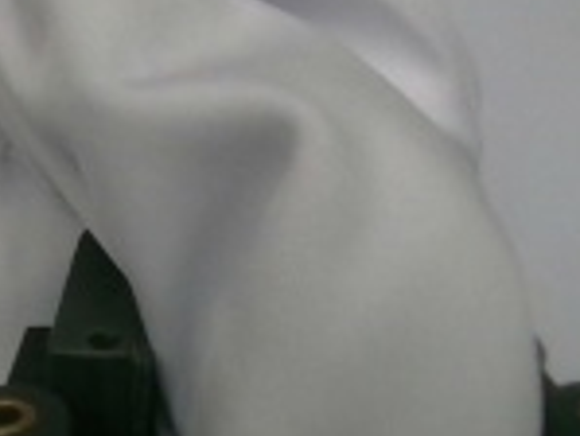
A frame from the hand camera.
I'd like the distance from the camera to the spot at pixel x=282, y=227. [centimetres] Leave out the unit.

7.4

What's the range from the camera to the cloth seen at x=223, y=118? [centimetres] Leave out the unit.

7.7

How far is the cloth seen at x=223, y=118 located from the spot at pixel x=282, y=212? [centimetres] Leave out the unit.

1.0

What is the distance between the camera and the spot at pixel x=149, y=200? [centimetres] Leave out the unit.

7.7

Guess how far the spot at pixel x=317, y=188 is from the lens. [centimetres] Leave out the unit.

7.5

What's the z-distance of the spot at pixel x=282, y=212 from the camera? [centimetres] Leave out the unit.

7.4

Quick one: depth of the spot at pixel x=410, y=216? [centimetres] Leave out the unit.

7.5

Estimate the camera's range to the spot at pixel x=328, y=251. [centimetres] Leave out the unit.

7.3

